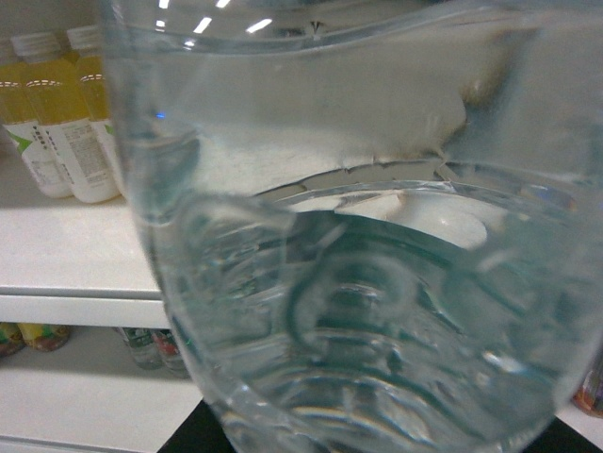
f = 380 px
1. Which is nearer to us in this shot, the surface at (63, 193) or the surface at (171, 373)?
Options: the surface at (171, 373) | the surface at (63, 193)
the surface at (63, 193)
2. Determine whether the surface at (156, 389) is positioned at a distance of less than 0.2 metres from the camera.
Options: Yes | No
No
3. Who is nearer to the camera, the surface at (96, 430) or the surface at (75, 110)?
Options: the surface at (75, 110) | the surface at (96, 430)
the surface at (75, 110)
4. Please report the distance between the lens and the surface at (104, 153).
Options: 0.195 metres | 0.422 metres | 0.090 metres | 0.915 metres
0.422 metres
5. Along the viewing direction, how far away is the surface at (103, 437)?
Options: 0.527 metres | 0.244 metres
0.527 metres
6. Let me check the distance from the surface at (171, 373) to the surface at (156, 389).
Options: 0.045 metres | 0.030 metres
0.030 metres
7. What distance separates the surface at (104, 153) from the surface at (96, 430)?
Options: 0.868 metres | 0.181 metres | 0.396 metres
0.396 metres
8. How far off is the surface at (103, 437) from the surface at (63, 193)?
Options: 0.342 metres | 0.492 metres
0.342 metres
